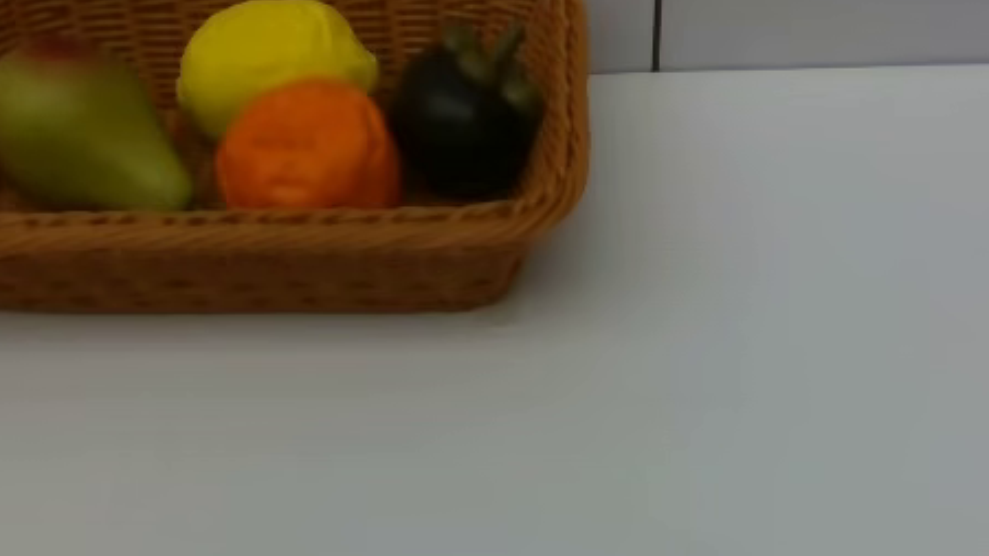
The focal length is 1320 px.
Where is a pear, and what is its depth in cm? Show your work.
Position in the image: (71, 124)
Edge pixels: (7, 175), (150, 102)
Span in pixels = sqrt((150 - 7)**2 + (175 - 102)**2) = 161 px
Physical span ~ 6.7 cm
Distance from the camera = focal length * physical span / span in pixels = 1320 * 6.7 / 161 = 54.9 cm
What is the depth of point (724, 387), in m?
0.511
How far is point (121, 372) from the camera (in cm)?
53.1
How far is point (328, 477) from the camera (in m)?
0.488
